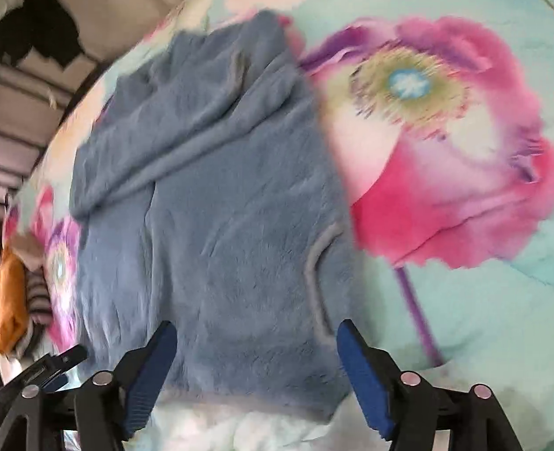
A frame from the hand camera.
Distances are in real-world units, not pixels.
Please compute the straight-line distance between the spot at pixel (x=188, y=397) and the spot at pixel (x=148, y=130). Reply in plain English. Around 26.9cm.
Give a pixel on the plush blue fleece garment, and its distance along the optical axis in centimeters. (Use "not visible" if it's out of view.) (x=212, y=217), 21.0cm
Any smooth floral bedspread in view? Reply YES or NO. YES
